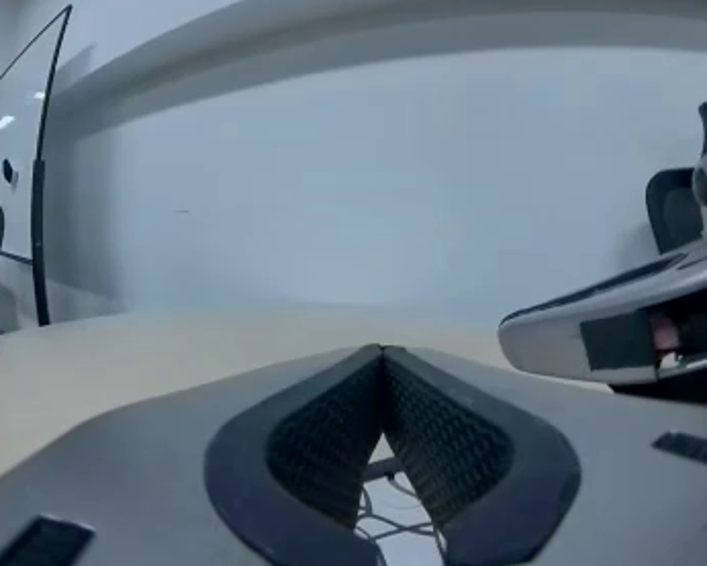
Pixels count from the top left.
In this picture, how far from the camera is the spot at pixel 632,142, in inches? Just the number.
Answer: 18.5
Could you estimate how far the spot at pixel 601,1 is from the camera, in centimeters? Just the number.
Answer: 39.2
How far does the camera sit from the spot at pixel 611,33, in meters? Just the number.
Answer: 0.412
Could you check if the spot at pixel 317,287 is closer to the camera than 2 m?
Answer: Yes.
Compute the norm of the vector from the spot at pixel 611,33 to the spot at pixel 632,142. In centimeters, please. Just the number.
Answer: 26.7
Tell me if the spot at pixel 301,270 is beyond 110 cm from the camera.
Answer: No.
